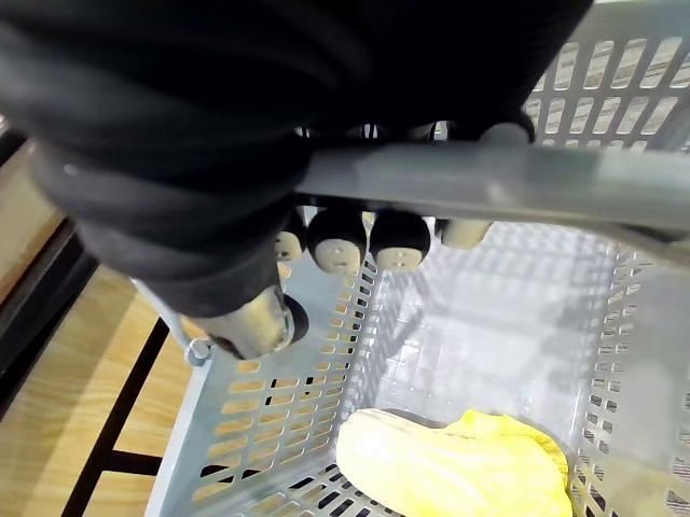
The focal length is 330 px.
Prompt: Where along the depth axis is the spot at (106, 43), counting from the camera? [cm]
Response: 3.5 centimetres

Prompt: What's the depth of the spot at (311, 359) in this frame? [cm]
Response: 27.9 centimetres

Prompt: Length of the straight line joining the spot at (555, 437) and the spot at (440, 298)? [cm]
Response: 14.8 centimetres

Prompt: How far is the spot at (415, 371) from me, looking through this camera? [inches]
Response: 12.9 inches

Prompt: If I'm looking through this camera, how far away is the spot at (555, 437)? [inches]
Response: 10.2 inches

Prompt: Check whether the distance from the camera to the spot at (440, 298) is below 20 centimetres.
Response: no

